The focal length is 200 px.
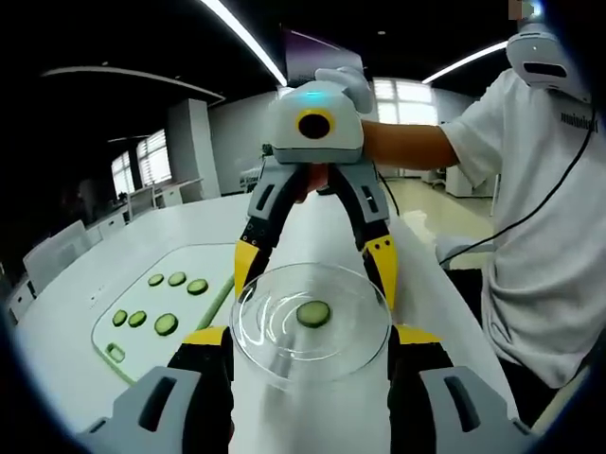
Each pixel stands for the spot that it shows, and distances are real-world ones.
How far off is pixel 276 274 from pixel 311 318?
5.1 centimetres

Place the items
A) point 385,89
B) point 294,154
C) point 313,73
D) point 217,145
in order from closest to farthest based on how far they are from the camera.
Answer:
point 294,154 → point 313,73 → point 385,89 → point 217,145

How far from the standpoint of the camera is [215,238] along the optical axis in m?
0.394

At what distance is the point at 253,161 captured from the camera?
453.8 centimetres

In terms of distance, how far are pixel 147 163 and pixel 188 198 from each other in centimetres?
202.3

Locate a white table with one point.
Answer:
(65, 330)

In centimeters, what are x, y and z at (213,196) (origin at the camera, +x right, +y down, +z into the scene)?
(-213.0, -77.0, 407.6)

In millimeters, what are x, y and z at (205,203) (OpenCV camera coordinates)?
(-434, -113, 762)

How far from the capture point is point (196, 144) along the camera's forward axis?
342.0 cm

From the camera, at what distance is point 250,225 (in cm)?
15.7

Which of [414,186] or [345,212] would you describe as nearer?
[345,212]

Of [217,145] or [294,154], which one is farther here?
[217,145]

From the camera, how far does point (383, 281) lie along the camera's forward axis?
134 millimetres

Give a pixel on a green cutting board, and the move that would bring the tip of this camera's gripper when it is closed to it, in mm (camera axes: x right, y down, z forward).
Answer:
(156, 311), offset (-188, 51, 57)

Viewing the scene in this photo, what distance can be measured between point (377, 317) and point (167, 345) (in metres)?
0.197

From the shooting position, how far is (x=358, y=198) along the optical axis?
0.155 metres

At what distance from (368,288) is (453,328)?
0.325 ft

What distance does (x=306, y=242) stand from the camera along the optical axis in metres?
0.333

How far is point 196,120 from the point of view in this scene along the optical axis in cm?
330.5
